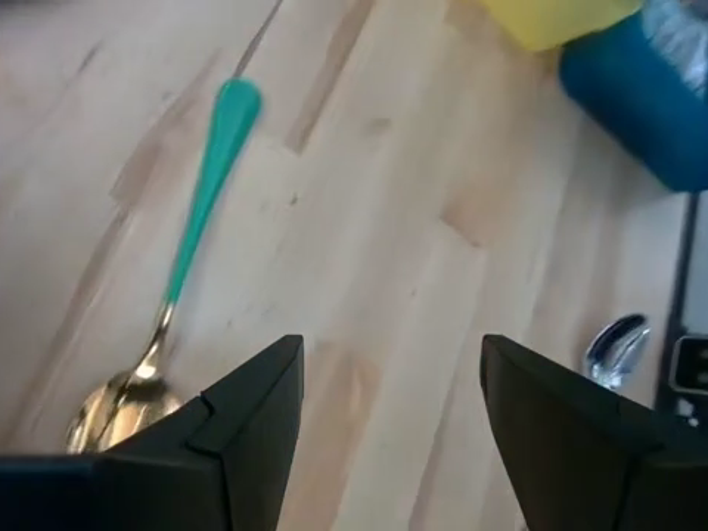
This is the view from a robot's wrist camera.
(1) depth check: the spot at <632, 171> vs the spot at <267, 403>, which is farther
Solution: the spot at <632, 171>
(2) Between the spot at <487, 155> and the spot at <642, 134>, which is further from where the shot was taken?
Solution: the spot at <642, 134>
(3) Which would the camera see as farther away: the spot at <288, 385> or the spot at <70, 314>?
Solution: the spot at <70, 314>
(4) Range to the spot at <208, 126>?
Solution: 22.2 centimetres
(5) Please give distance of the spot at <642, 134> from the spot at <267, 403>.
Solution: 38.2 centimetres
